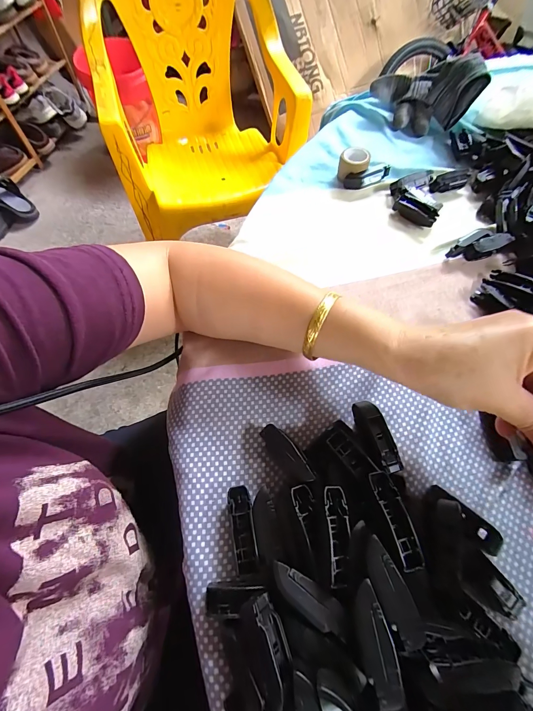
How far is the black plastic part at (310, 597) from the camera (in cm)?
18.9
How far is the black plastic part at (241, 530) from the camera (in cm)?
22.7
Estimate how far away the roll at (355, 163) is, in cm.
37.6
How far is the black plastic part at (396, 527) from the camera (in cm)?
19.9
